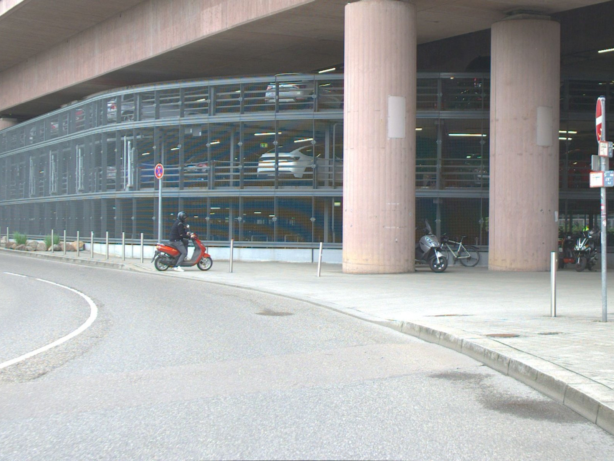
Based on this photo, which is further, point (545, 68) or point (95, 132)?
point (95, 132)

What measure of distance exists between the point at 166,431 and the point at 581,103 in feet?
119

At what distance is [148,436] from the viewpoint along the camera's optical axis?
895cm

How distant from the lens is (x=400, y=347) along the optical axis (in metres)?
15.9

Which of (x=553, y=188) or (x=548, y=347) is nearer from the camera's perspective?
(x=548, y=347)

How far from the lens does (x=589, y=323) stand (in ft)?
57.6

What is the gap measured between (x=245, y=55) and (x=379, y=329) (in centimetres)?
3228

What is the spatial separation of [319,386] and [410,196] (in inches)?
944

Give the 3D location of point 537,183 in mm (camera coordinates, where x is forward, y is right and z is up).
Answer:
(37478, 6557, 1317)

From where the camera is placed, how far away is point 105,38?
58910mm

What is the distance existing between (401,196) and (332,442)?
26.8 meters

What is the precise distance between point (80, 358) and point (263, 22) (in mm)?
29264

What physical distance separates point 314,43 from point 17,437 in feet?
126

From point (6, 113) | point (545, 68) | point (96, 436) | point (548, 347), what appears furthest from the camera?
point (6, 113)

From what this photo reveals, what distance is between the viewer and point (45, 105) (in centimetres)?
7276

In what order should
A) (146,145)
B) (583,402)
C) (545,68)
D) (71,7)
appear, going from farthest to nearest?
(71,7), (146,145), (545,68), (583,402)

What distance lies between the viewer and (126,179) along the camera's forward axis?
5095 centimetres

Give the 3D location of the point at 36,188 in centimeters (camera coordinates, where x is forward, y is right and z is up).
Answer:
(6625, -1365, 209)

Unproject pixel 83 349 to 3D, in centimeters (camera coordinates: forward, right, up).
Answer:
(1528, -260, -137)

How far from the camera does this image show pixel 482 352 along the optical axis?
14177 mm

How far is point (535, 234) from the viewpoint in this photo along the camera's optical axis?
37513 millimetres

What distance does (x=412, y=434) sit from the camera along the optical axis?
9.30m

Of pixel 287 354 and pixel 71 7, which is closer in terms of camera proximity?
pixel 287 354
